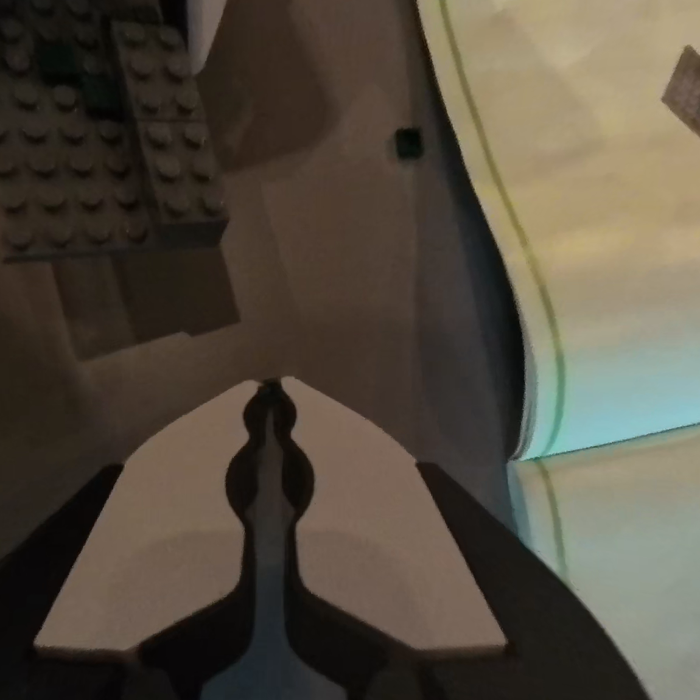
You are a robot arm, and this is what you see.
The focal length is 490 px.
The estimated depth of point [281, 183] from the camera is 162 millimetres.
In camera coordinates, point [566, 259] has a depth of 159 millimetres.
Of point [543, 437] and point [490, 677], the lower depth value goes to point [490, 677].
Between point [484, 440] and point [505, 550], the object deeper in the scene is point [484, 440].
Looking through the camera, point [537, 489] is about 159 millimetres away.
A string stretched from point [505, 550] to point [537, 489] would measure 87 millimetres.
